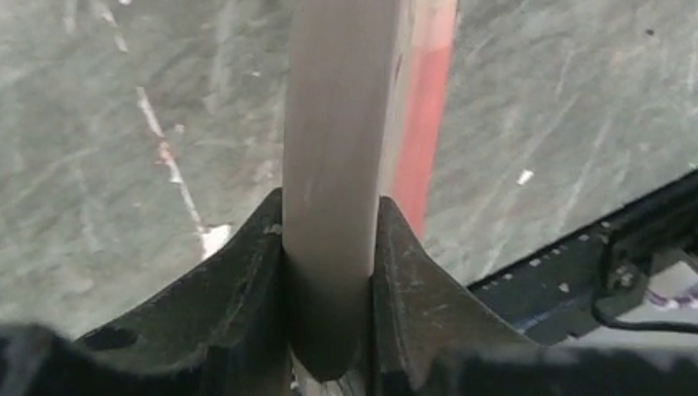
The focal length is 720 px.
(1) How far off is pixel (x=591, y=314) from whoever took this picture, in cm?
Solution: 54.2 cm
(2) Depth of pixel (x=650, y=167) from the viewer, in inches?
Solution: 18.0 in
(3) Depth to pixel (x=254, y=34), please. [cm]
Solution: 26.9 cm
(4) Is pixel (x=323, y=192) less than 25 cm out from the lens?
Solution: yes
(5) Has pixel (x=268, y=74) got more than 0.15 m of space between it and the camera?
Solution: yes
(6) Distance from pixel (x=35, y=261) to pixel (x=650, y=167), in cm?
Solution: 36.0 cm
